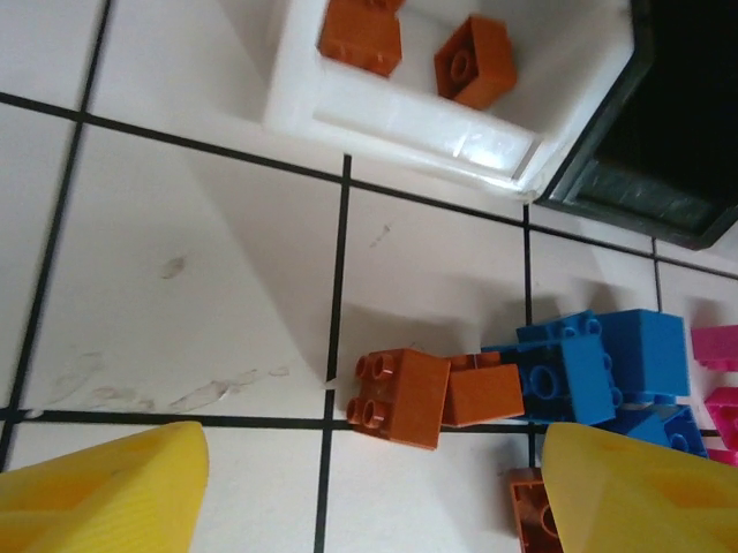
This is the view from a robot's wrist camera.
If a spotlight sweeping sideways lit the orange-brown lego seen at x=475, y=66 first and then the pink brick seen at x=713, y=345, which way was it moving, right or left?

Right.

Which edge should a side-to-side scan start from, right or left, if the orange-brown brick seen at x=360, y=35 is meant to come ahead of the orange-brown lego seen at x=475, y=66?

Left.

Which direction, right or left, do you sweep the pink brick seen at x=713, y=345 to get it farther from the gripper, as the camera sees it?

Right.

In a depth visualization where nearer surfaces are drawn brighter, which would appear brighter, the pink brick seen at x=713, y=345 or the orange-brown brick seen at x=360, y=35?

The orange-brown brick.

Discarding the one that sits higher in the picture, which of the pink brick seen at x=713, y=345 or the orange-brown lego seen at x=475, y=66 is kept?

The pink brick.

